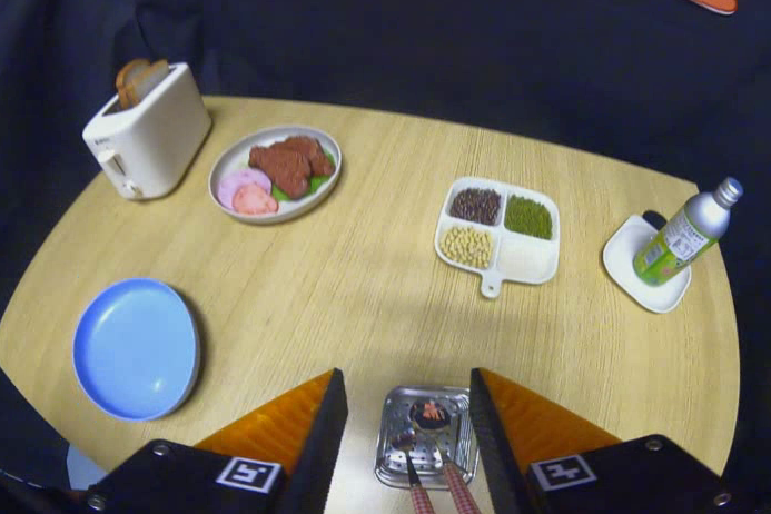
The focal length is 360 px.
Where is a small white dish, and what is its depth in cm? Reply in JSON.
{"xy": [659, 297], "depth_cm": 37.6}
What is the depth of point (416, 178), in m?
0.517
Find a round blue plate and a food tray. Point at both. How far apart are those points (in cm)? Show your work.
Round blue plate: at (135, 339), depth ≈ 33.4 cm
Food tray: at (525, 256), depth ≈ 40.7 cm
Difference across the image ≈ 48.4 cm
Depth difference = 40.7 − 33.4 = 7.3 cm
Total distance = √(difference across the image² + depth difference²) = √(48.4² + 7.3²) = 48.9 cm
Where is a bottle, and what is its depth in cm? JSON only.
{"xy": [693, 230], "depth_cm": 29.6}
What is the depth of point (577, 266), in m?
0.412
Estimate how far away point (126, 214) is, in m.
0.471
